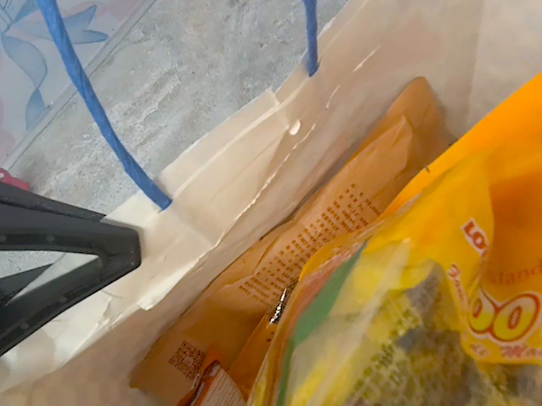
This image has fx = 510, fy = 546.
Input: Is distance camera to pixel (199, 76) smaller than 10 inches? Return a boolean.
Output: False
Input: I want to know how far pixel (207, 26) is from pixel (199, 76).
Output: 2.3 inches.
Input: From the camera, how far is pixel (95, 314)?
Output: 8.3 inches.
